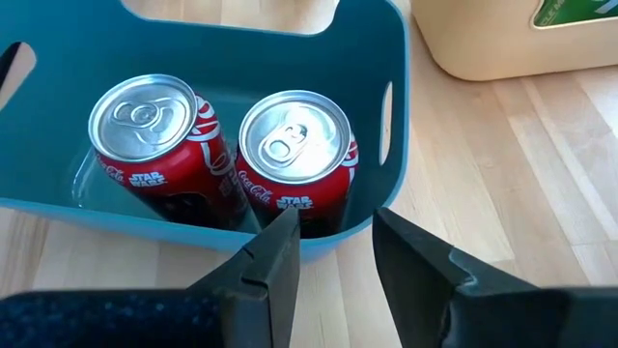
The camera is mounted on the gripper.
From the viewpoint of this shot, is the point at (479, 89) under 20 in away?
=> yes
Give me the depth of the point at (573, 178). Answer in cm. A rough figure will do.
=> around 27 cm
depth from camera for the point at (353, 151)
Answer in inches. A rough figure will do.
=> around 6 in
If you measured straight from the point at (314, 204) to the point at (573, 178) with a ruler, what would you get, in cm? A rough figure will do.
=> around 26 cm
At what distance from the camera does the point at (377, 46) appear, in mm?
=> around 228 mm
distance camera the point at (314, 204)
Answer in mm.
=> around 150 mm
